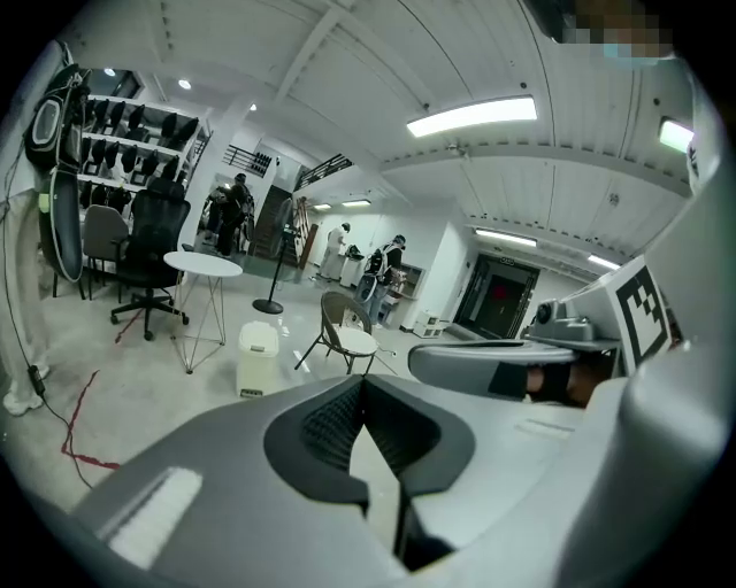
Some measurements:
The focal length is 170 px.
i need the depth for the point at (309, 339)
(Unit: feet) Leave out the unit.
5.9

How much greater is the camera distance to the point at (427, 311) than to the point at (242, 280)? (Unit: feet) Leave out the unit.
4.2

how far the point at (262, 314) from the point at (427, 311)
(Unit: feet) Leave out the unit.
9.4

